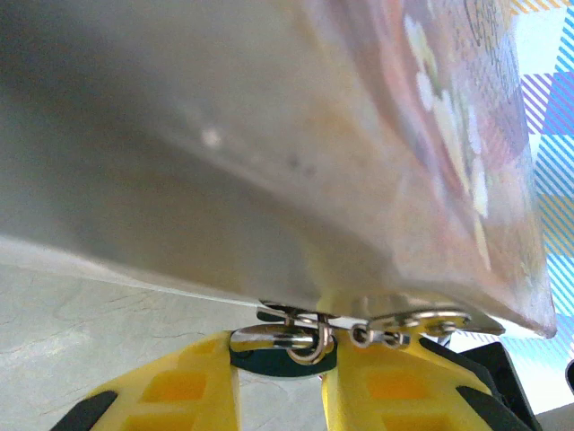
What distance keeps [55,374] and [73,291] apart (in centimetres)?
3.5

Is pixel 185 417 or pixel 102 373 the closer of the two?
pixel 185 417

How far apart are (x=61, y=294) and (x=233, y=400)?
0.11m

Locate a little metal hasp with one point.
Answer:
(417, 321)

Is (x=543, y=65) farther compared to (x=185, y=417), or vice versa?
(x=543, y=65)

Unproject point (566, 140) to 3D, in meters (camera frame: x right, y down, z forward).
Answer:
(0.413, -0.110, 0.505)

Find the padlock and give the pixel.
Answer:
(265, 357)

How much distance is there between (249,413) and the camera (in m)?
0.24

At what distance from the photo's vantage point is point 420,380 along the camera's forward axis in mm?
67

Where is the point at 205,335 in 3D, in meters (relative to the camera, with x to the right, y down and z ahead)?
(-0.043, 0.067, 0.199)

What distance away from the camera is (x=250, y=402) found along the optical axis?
24.1 cm

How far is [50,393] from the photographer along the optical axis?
0.14 meters

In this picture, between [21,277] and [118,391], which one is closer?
[118,391]

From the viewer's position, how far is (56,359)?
0.14 meters

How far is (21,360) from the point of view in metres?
0.13

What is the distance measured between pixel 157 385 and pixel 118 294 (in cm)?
10.3

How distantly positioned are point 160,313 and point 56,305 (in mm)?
48

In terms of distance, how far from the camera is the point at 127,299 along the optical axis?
0.16 m

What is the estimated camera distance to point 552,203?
522mm
